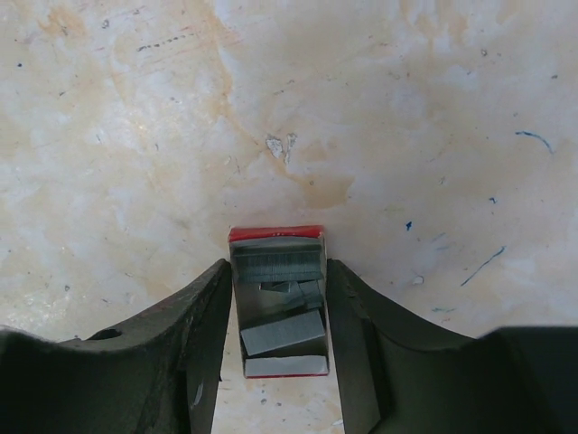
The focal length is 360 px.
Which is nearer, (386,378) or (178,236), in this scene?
(386,378)

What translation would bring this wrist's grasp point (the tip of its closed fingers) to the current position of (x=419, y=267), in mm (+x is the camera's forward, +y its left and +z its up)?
(3, -60, 0)

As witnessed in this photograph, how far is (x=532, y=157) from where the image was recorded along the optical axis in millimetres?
139

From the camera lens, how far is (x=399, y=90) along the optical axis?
5.18 inches

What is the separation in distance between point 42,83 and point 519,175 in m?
0.188

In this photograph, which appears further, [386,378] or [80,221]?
[80,221]

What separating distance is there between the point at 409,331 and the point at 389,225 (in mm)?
75

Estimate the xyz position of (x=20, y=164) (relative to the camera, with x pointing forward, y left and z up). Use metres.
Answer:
(0.138, 0.106, 0.022)

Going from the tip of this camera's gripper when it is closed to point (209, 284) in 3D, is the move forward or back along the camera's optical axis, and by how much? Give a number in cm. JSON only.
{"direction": "back", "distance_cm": 3.7}

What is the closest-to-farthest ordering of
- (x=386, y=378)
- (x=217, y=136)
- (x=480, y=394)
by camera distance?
1. (x=480, y=394)
2. (x=386, y=378)
3. (x=217, y=136)

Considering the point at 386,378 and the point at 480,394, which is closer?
the point at 480,394

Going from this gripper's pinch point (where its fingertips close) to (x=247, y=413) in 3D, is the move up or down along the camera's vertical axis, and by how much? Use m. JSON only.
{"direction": "down", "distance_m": 0.076}

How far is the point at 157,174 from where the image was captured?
14.0cm

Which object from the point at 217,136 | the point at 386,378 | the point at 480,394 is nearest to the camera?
the point at 480,394

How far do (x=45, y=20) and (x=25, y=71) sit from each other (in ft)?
0.066

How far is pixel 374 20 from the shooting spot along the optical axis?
125 mm

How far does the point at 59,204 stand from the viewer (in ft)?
0.470

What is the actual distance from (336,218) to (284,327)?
0.050 meters

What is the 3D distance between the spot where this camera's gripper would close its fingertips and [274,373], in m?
0.046

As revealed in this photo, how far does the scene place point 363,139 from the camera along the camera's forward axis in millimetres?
137

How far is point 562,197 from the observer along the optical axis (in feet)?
0.471

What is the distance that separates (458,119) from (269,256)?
9.0cm

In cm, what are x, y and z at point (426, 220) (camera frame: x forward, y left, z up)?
(14.6, -5.7, 0.0)

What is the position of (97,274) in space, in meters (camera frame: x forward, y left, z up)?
(0.152, 0.083, -0.024)

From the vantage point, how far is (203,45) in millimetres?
127

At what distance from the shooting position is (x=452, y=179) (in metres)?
0.141

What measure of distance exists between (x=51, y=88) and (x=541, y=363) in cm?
16.1
